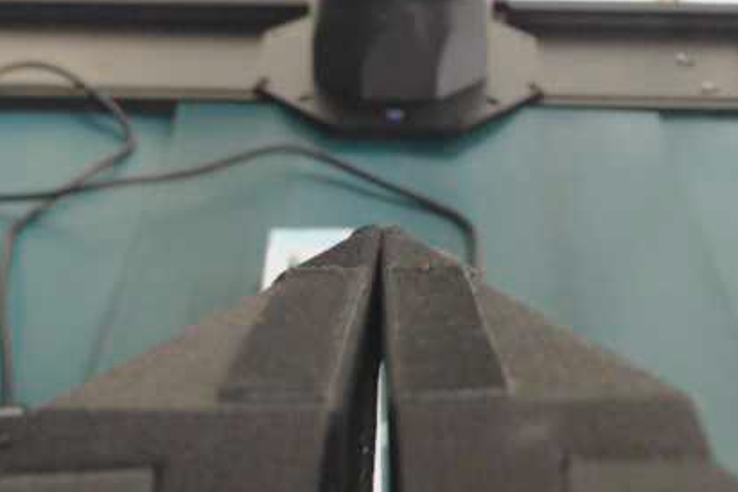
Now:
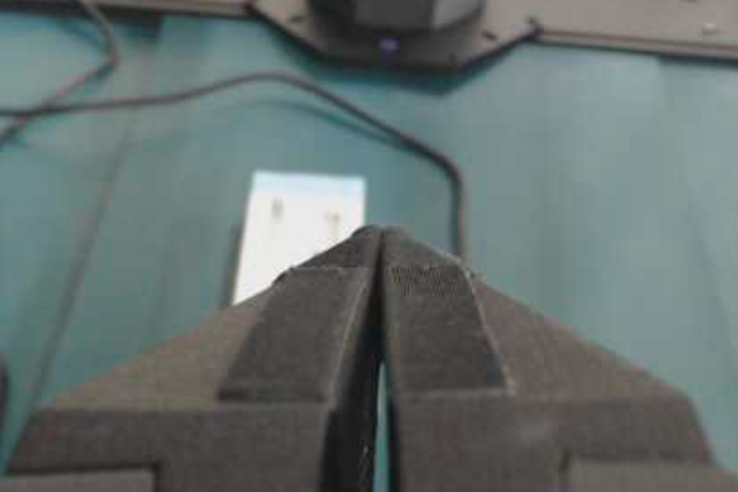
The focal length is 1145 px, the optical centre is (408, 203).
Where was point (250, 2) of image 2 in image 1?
[261, 86]
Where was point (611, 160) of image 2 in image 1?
[620, 206]
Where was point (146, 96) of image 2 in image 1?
[164, 175]
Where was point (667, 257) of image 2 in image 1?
[682, 289]
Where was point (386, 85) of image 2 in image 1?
[396, 152]
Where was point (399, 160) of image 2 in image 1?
[412, 217]
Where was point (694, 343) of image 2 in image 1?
[716, 366]
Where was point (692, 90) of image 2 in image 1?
[695, 141]
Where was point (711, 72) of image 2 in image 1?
[713, 124]
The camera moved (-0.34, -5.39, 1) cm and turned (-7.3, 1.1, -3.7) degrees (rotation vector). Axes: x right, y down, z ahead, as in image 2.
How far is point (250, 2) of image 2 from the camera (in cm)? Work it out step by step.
Same point in image 1: (261, 86)
Lens distortion: small
Corrected for the turn = (261, 86) rotated by (7.3, -1.1, 3.7) degrees = (248, -75)
Shift in y = -75 - 2 = -77 px
Pixels from centre = -75 - 203 = -278 px
Depth = (focal length * move down - pixels from centre * move ahead) / shift = (1145 * (-5.39) - (-278) * 1) / (-77) = (-6171.55 - (-278)) / (-77) = -5893.55 / (-77) = 76.5 cm
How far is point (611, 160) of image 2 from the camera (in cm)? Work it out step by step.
Same point in image 1: (620, 206)
Lens distortion: small
Corrected for the turn = (620, 206) rotated by (7.3, -1.1, 3.7) degrees = (603, 73)
Shift in y = 73 - 160 = -87 px
Pixels from centre = 73 - 203 = -130 px
Depth = (focal length * move down - pixels from centre * move ahead) / shift = (1145 * (-5.39) - (-130) * 1) / (-87) = (-6171.55 - (-130)) / (-87) = -6041.55 / (-87) = 69.4 cm
